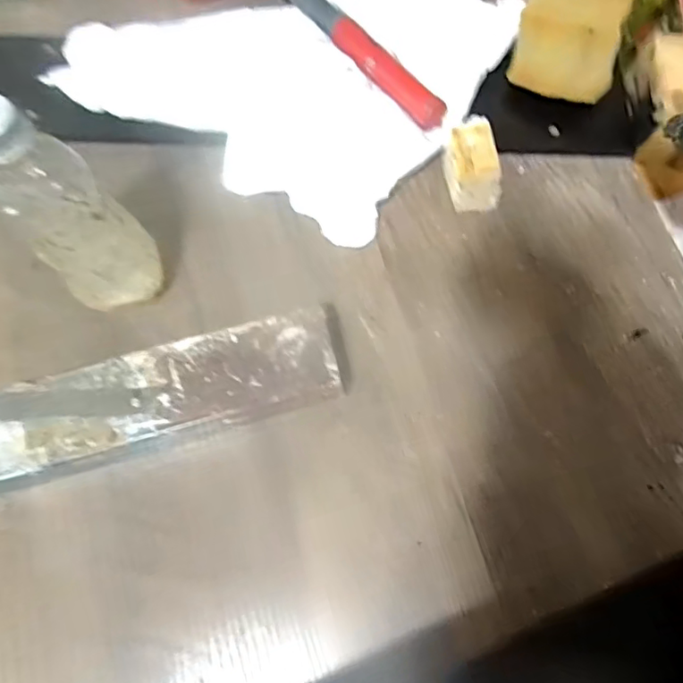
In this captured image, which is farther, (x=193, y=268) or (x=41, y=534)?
(x=193, y=268)

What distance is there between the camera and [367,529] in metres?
0.36

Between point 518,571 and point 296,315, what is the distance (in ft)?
0.71

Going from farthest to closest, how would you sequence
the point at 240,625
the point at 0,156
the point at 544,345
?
the point at 544,345
the point at 240,625
the point at 0,156

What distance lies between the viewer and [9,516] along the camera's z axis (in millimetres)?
373

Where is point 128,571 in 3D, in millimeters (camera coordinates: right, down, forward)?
(-129, 142, 361)

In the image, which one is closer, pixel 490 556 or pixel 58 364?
pixel 490 556

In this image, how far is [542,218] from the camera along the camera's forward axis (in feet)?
1.42

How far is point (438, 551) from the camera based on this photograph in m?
0.35

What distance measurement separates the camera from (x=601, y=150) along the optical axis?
0.45 m

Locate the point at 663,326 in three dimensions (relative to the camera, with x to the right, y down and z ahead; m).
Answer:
(0.241, -0.011, 0.397)

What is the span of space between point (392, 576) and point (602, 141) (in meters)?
0.38

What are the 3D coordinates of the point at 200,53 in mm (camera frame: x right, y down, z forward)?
(-111, -232, 462)

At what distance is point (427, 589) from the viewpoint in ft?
1.12

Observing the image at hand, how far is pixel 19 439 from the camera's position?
1.163ft

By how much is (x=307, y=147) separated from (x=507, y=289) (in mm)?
190

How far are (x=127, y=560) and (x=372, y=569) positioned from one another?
0.498ft

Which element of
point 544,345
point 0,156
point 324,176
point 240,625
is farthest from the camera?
point 324,176

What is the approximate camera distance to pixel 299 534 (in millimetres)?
362

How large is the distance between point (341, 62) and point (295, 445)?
0.31 meters

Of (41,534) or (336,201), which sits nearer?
(41,534)

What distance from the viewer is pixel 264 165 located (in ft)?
1.43

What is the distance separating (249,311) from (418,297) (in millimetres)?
124
